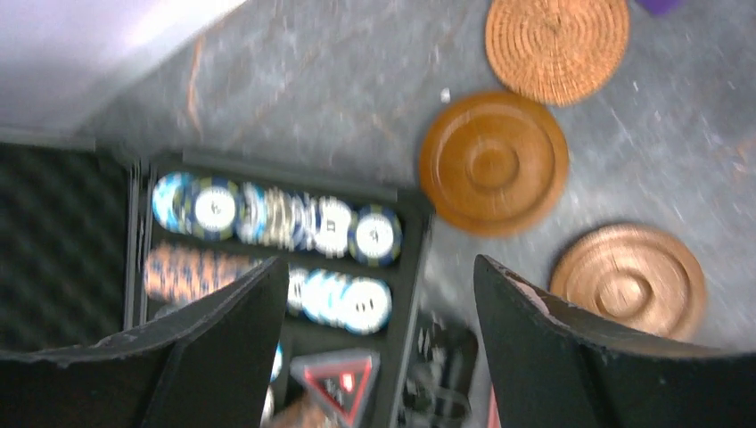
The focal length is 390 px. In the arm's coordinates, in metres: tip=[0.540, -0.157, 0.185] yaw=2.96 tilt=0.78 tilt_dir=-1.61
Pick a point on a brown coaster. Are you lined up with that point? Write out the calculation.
Brown coaster: at (554, 39)
Where the gripper would land if lowered vertically: (405, 223)
Error right in the picture ≈ 0.104 m
Error up in the picture ≈ 0.129 m
Picture right, in the arm's axes = (cos(yaw), sin(yaw)) = (cos(2.96), sin(2.96)) = (-0.984, 0.181)
Picture up, in the arm's axes = (-sin(yaw), cos(yaw)) = (-0.181, -0.984)
Move = error right × picture right + error up × picture up = 0.104 × (-0.984, 0.181) + 0.129 × (-0.181, -0.984) = (-0.126, -0.108) m
New position = tip + move = (0.540, -0.157) + (-0.126, -0.108) = (0.414, -0.265) m
Distance to move = √((-0.126)² + (-0.108)²) = 0.166 m
Lined up (within 0.02 m)? 0.166 ≥ 0.02, so no
